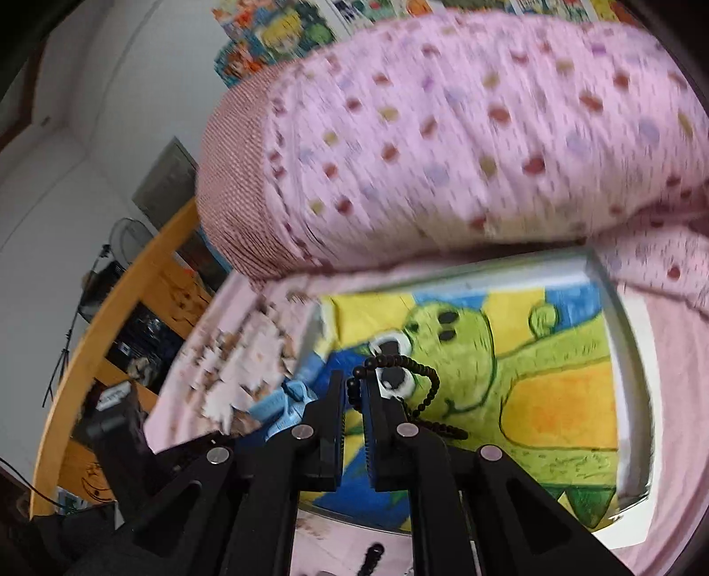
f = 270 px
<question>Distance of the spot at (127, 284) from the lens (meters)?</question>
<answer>About 0.397 m.</answer>
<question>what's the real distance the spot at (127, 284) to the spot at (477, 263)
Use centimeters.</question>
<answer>About 58.2 cm.</answer>
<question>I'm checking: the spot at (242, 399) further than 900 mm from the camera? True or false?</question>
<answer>False.</answer>
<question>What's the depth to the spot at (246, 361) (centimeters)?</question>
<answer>About 40.6 cm.</answer>
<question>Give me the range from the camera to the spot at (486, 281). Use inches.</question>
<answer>About 10.7 in.</answer>
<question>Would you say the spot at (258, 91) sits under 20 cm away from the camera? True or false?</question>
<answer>False.</answer>
